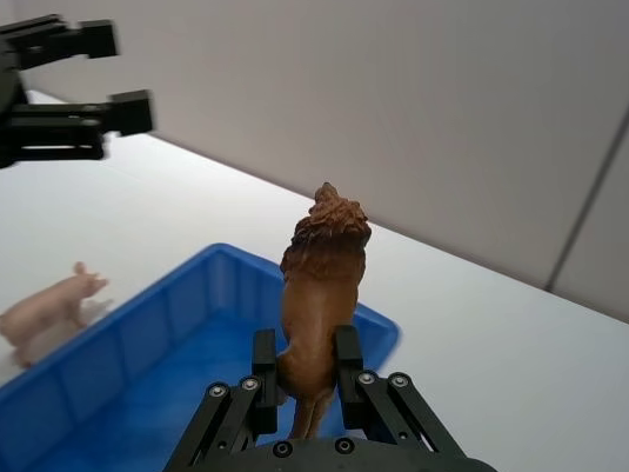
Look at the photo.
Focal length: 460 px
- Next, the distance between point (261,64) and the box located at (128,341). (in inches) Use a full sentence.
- The straight-line distance between point (261,64) and the box located at (128,341) is 15.1 inches.
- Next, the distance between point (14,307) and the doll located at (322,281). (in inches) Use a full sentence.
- The straight-line distance between point (14,307) and the doll located at (322,281) is 11.6 inches.
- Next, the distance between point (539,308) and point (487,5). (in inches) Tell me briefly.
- The straight-line distance between point (539,308) and point (487,5) is 11.6 inches.
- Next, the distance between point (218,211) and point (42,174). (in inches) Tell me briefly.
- The straight-line distance between point (218,211) and point (42,174) is 10.1 inches.
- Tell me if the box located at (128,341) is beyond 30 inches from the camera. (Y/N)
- N
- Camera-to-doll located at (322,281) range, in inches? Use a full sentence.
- The image puts the doll located at (322,281) at a depth of 6.7 inches.
